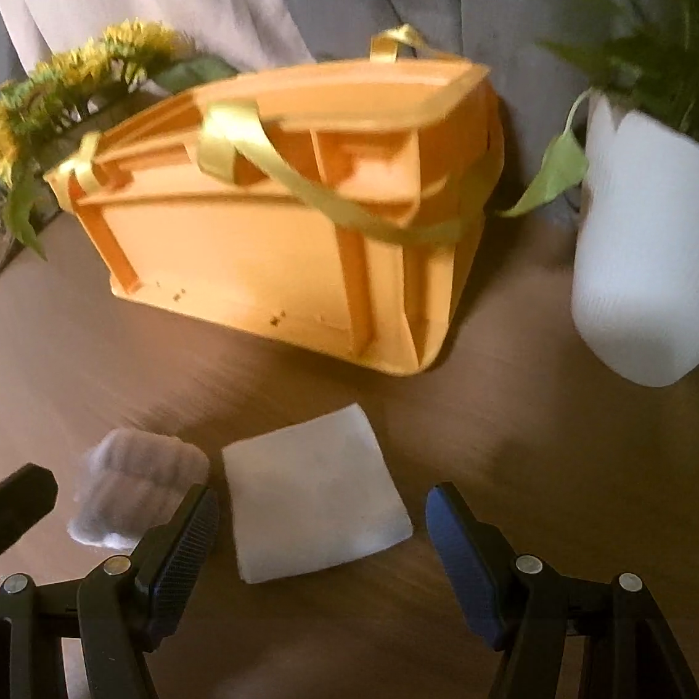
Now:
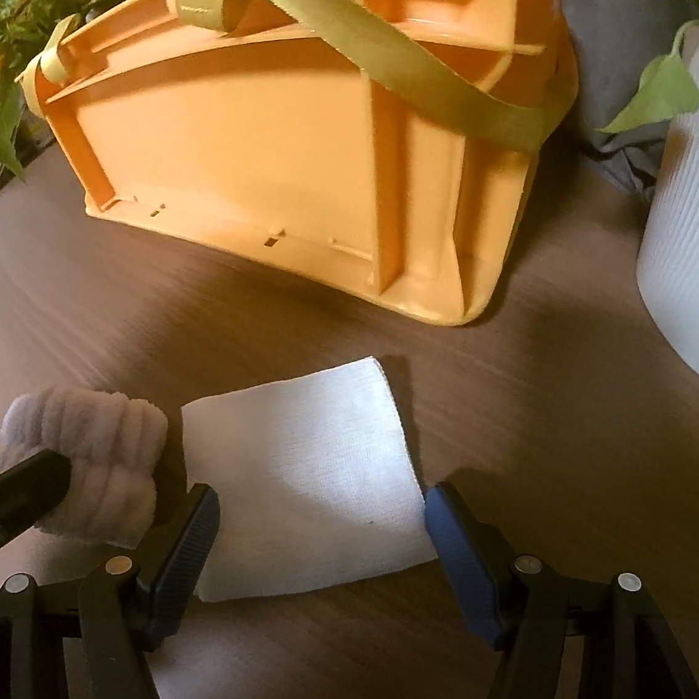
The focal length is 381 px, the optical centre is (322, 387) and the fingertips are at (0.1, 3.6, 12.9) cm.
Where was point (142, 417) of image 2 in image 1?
[191, 455]
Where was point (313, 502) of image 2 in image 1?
[319, 507]
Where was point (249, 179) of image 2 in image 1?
[254, 275]
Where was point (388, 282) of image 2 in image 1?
[362, 348]
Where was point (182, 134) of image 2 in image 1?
[199, 241]
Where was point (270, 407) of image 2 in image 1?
[285, 444]
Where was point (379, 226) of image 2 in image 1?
[350, 313]
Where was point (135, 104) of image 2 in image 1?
[156, 213]
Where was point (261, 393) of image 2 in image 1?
[278, 435]
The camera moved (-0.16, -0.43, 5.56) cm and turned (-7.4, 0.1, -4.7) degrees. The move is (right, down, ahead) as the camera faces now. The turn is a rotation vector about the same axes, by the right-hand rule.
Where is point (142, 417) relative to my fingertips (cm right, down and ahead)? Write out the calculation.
In image 1: (191, 455)
Lens distortion: too large to triangulate
Depth ≈ 12.3 cm
Right of the camera ≈ -6.3 cm
Down from the camera ≈ 1.1 cm
From the fingertips = (right, down, depth) - fingertips = (-6.3, 1.1, 12.3) - (0.1, 3.6, 12.9) = (-6.4, -2.5, -0.6) cm
Between the fingers? no
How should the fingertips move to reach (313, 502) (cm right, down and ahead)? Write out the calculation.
In image 1: (319, 507)
Lens distortion: small
With the camera's turn undone = (319, 507) rotated by (7.4, -0.1, 4.7) degrees = (311, 454)
Disparity in y = 454 - 502 = -48 px
Pixels from centre = 454 - 387 = 67 px
Depth = (focal length * move down - pixels from centre * move ahead) / disparity = (381 * (-0.43) - 67 * 5.56) / (-48) = (-163.83 - 372.52) / (-48) = -536.35 / (-48) = 11.2 cm
Right of the camera = (x - centre x) * depth / focal length = (313 - 322) * 11.2 / 381 = -0.3 cm
Down from the camera = (y - centre y) * depth / focal length = (502 - 387) * 11.2 / 381 = 3.4 cm
From the fingertips = (right, down, depth) - fingertips = (-0.3, 3.4, 11.2) - (0.1, 3.6, 12.9) = (-0.4, -0.2, -1.7) cm
Between the fingers? yes
